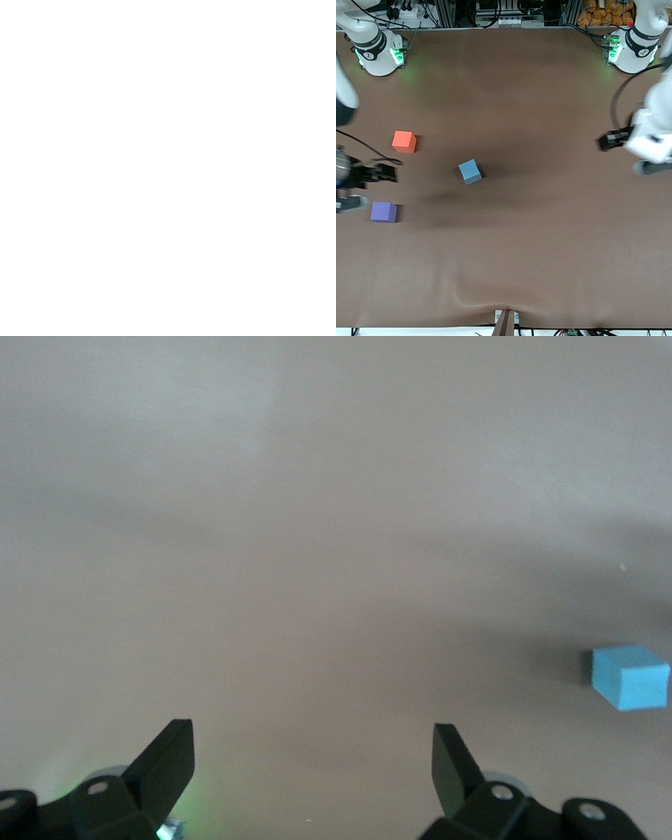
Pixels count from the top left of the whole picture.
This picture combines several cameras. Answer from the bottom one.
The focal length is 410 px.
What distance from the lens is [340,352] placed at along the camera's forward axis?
1.523ft

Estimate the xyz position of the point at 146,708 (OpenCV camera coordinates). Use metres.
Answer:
(-0.290, 0.174, 0.608)

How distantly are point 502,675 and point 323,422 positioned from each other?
0.413 m

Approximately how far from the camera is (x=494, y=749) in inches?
23.73

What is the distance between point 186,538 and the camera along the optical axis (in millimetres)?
533

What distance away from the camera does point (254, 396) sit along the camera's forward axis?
0.481 m

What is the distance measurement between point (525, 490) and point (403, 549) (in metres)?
0.165

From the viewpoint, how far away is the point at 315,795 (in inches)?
25.19

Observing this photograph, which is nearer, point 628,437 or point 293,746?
point 628,437

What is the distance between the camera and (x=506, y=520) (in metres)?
0.510

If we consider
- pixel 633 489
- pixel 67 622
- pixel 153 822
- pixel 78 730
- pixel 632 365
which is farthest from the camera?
pixel 78 730

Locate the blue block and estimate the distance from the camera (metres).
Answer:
(629,676), 0.494 metres

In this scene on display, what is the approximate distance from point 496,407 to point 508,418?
2.0 cm

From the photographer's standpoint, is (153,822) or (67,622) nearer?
(153,822)

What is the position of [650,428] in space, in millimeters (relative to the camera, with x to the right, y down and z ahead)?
(364, -192, 472)

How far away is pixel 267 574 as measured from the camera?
54.3 centimetres

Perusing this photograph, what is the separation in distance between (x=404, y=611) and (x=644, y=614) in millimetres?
317

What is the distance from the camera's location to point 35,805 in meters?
0.104
